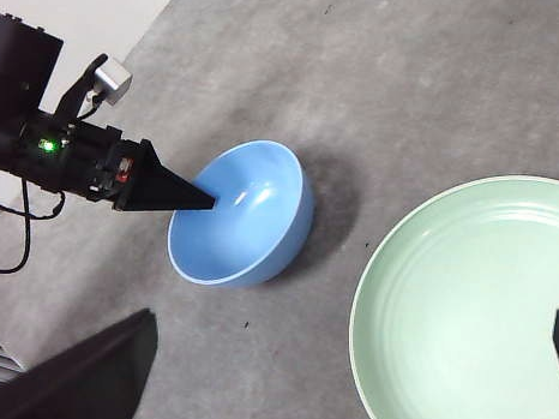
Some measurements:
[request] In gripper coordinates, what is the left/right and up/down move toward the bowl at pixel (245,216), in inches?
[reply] Move 4.0 inches left and 5.0 inches down.
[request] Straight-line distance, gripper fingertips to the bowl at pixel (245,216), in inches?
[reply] Something like 15.4 inches.
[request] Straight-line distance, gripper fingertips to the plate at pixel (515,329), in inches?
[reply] Something like 9.9 inches.
